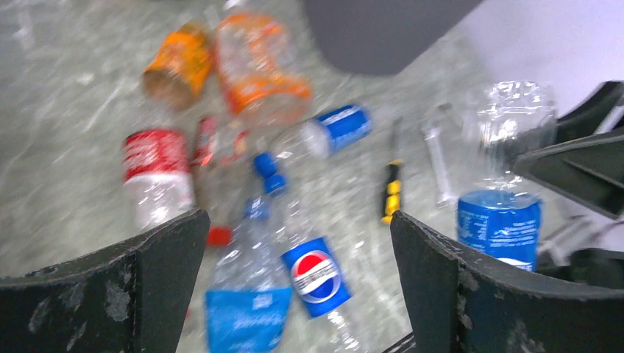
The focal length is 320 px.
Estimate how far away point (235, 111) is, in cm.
38.9
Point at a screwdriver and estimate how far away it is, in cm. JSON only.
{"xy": [391, 201], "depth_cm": 45.7}
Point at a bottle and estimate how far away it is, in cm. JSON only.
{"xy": [317, 277], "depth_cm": 34.2}
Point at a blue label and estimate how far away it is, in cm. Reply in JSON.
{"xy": [246, 314], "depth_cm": 31.8}
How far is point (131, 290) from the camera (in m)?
0.087
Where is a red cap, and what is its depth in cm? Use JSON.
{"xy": [219, 234], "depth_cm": 33.1}
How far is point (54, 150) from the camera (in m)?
0.331
